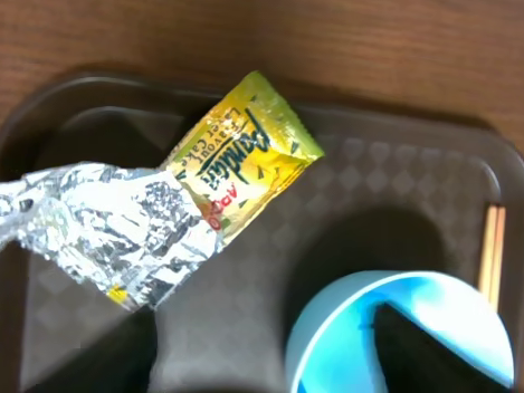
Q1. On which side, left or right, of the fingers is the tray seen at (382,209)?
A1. right

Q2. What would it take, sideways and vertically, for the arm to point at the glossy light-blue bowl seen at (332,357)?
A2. right: 43 millimeters / down: 110 millimeters

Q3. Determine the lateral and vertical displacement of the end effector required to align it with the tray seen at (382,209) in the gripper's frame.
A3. right: 73 millimeters / down: 33 millimeters

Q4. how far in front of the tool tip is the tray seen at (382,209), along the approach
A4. 121 millimeters

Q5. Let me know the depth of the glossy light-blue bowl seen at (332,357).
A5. 214 millimeters

